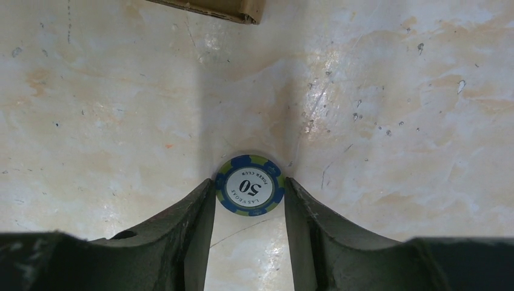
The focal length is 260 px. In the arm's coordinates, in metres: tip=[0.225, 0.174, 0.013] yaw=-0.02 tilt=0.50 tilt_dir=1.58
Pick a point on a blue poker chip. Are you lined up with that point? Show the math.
Blue poker chip: at (250, 181)
Where the gripper would land: (250, 183)
Offset right in the picture ≈ 0.000 m
Offset up in the picture ≈ 0.004 m
Picture right, in the arm's axes = (cos(yaw), sin(yaw)) = (cos(-0.02), sin(-0.02)) = (1.000, -0.020)
Picture up, in the arm's axes = (-sin(yaw), cos(yaw)) = (0.020, 1.000)
Move = offset right × picture right + offset up × picture up = 0.000 × (1.000, -0.020) + 0.004 × (0.020, 1.000) = (0.000, 0.004) m
Goal = tip + move = (0.225, 0.174) + (0.000, 0.004) = (0.225, 0.178) m
Distance to move = √(0.000² + 0.004²) = 0.004 m
Lined up (within 0.02 m)? 0.004 < 0.02, so yes
